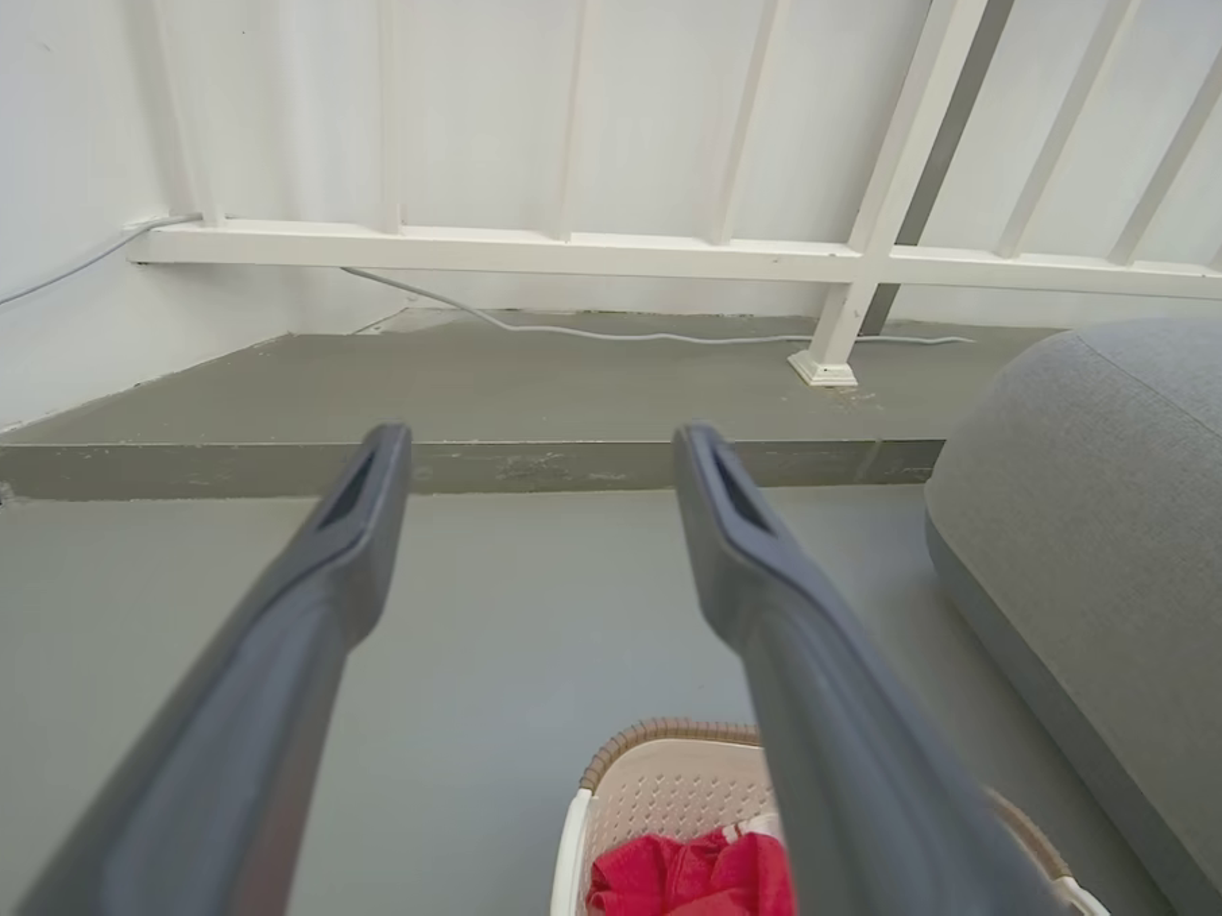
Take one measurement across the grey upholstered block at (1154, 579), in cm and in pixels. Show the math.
Physical span ≈ 40.5 cm
Endpoints: (1154, 321), (1154, 870)
Span in pixels = 870 − 321 = 549 px
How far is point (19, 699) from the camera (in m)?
0.531
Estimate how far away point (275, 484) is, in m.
0.735
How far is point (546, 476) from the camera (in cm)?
76.8
